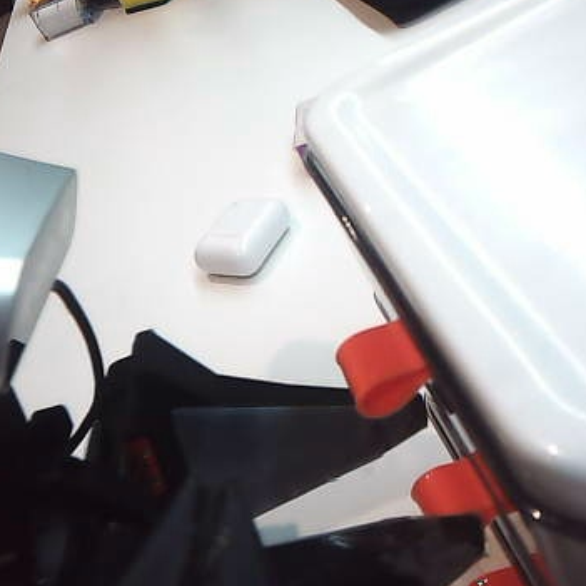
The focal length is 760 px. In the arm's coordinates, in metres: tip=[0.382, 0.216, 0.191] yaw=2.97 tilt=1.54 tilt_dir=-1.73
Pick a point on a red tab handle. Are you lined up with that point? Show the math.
Red tab handle: at (383, 364)
Where the gripper would land if lowered straight down: (232, 534)
Offset right in the image ≈ 0.018 m
Offset up in the image ≈ 0.045 m
Image right, in the arm's axes = (cos(yaw), sin(yaw)) = (cos(2.97), sin(2.97)) = (-0.985, 0.171)
Image up, in the arm's axes = (-sin(yaw), cos(yaw)) = (-0.171, -0.985)
Move = offset right * image right + offset up * image up = 0.018 * (-0.985, 0.171) + 0.045 * (-0.171, -0.985) = (-0.025, -0.041) m
Target = tip + move = (0.382, 0.216) + (-0.025, -0.041) = (0.357, 0.175) m
Distance to move = sqrt((-0.025)^2 + (-0.041)^2) = 0.048 m
Lined up (within 0.02 m)? 0.048 >= 0.02, so no
